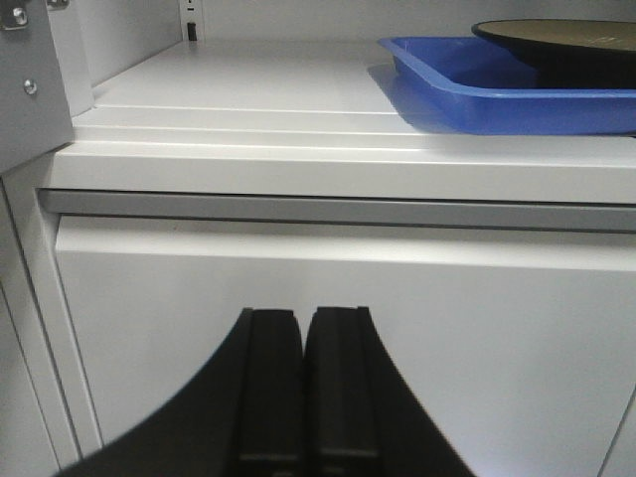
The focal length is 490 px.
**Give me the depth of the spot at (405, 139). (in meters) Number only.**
0.302

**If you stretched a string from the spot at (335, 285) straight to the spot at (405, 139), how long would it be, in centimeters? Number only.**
10.3

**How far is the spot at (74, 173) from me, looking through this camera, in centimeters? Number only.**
29.1

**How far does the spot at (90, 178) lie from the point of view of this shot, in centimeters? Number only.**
29.2

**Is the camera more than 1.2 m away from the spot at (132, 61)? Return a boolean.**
False

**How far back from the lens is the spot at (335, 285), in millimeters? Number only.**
319

